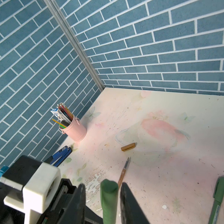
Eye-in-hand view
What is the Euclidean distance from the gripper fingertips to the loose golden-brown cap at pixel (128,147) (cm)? Roughly 41.9 cm.
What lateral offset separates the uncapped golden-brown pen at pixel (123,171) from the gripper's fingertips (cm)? 8.5 cm right.
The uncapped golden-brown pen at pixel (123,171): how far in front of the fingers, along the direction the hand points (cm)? Roughly 25.6 cm.
